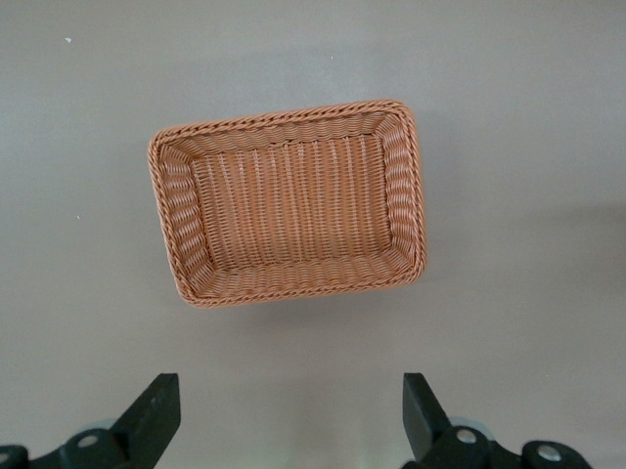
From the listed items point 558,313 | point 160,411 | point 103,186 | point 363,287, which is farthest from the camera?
point 558,313

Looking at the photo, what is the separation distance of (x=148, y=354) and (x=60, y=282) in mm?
173

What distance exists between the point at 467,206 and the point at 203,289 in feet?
1.310

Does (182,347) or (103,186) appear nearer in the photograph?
(103,186)

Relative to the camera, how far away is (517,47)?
1.678 feet

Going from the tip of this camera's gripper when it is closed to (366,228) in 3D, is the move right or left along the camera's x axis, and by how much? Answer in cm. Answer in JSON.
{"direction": "right", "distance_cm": 8.4}

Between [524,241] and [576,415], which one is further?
[576,415]

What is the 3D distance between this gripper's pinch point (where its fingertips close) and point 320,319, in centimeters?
43.1

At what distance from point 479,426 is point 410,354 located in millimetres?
179

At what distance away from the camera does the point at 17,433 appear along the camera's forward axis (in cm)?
63.0

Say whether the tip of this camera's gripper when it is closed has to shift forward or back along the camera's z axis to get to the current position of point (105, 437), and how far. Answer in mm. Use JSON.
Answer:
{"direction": "back", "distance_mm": 58}

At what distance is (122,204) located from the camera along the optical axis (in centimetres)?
55.5

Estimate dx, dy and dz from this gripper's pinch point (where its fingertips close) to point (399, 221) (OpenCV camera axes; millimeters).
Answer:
(127, -87, 367)

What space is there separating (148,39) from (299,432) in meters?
0.639

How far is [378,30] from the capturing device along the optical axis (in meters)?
0.508

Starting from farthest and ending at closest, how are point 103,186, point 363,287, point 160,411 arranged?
point 103,186
point 363,287
point 160,411

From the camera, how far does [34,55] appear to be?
20.25 inches

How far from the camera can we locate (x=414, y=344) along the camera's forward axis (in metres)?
0.598

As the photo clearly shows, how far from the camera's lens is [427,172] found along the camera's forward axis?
0.545 metres

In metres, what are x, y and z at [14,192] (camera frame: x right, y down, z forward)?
(-0.443, -0.067, 0.551)

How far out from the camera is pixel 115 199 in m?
0.553

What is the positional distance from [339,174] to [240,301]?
0.226 meters

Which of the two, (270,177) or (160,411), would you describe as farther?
(270,177)

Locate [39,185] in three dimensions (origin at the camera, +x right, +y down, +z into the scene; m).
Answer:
(-0.404, -0.079, 0.549)

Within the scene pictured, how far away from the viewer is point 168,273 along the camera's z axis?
576mm

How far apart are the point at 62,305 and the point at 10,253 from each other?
0.107 m

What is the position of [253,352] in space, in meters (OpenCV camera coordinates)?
(-0.099, 0.180, 0.601)
